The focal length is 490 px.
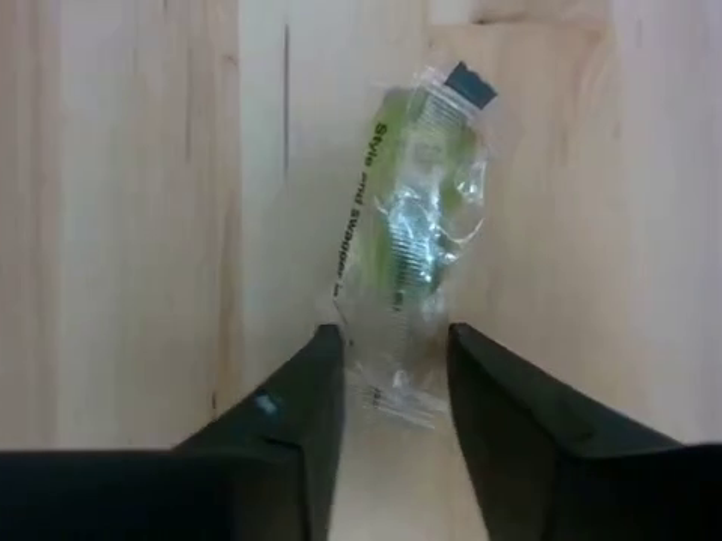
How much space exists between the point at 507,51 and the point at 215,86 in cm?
7.0

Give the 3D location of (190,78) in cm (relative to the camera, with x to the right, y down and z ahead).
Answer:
(-4.1, -4.6, 11.7)

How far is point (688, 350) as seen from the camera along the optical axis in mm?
111

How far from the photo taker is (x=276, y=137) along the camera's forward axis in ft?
0.379

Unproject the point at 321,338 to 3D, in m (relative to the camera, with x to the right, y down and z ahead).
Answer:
(-0.008, 0.014, 0.097)

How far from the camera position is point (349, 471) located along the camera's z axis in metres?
0.111

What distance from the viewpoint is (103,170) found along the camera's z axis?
0.116 m

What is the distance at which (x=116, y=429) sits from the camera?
113mm

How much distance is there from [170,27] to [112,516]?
116 millimetres

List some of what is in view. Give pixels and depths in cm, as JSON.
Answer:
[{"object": "green candy", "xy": [400, 226], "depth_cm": 9.7}]

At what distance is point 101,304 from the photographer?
11.5cm

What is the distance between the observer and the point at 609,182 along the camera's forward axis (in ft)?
0.373

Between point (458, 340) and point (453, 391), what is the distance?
0.44 inches

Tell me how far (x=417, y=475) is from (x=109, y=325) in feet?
0.261

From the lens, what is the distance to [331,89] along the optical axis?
4.57 inches
